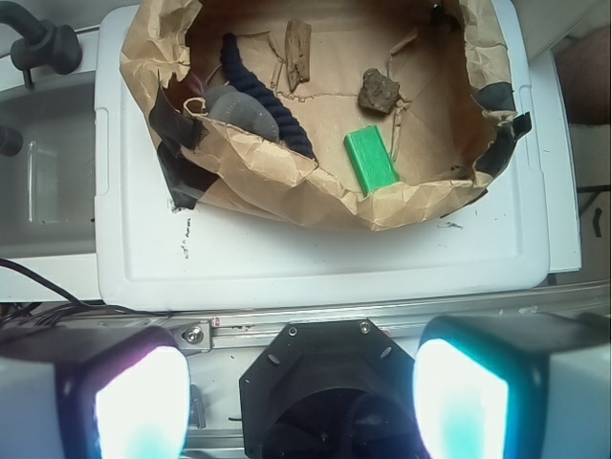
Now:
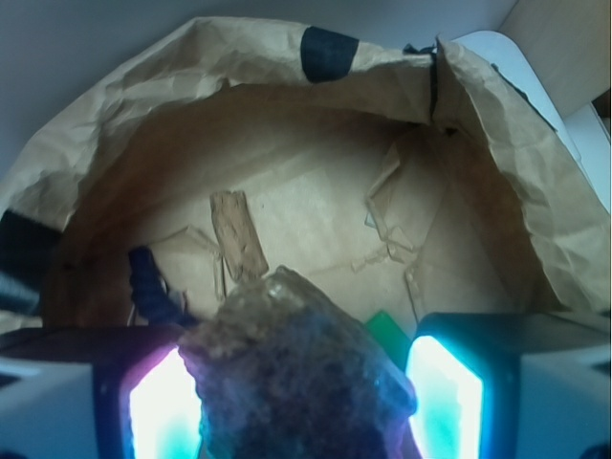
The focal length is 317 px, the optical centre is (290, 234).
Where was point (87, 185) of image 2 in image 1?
out of view
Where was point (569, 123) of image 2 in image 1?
[532, 67]
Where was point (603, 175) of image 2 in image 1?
[544, 107]
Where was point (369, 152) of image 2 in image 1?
[400, 33]
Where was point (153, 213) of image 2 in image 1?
[247, 19]
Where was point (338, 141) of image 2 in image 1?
[382, 18]
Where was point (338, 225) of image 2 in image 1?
[364, 69]
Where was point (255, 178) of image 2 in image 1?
[322, 21]
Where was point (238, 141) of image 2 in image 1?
out of view
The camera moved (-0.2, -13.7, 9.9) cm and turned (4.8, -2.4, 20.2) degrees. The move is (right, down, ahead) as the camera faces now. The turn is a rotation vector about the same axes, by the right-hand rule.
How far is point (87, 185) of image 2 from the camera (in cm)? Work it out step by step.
In image 1: out of view, so can't triangulate
Estimated depth ~ 12.6 cm
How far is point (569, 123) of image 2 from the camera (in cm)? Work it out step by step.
In image 1: (532, 67)
Lens distortion: too large to triangulate
Estimated depth ~ 18.6 cm
